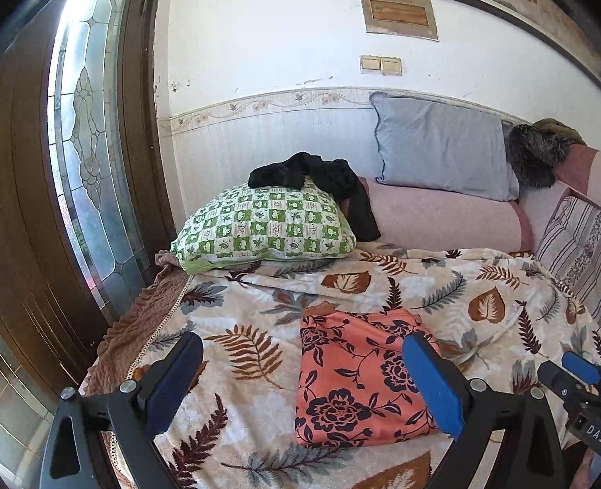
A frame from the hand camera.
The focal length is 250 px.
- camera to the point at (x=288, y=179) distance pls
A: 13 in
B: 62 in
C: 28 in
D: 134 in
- C
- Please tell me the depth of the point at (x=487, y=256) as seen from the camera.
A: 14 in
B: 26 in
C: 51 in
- B
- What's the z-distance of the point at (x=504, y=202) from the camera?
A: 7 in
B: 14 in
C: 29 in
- C
